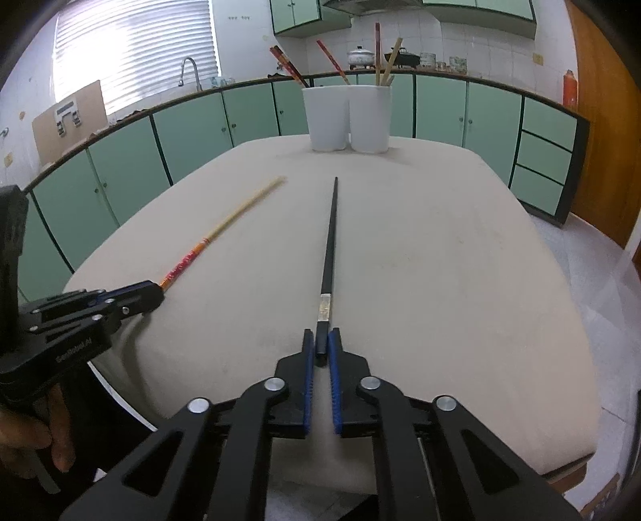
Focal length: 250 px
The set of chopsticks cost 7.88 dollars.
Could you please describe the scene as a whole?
The scene is a kitchen with pale green cabinets along the walls and a window with blinds at the left. In the foreground, black grippers reach over a light-coloured table on which a black chopstick and a patterned chopstick are visible. Two white cups holding further sticks stand at the far end of the table.

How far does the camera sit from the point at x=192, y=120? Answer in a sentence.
Its depth is about 118.2 cm.

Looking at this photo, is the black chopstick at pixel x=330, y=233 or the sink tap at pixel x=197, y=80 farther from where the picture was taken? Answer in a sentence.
The sink tap is further.

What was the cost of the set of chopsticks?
7.88 dollars

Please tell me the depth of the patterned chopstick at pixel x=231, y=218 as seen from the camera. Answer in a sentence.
I'd estimate 24.4 cm.

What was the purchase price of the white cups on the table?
The photo cannot show that.

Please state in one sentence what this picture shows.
The picture shows a black gripper over a pale table in a kitchen, with chopsticks lying on the table and others standing in two white cups.

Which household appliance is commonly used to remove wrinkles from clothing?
An iron

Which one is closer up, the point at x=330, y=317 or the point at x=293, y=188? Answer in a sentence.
I'd say the point at x=330, y=317.

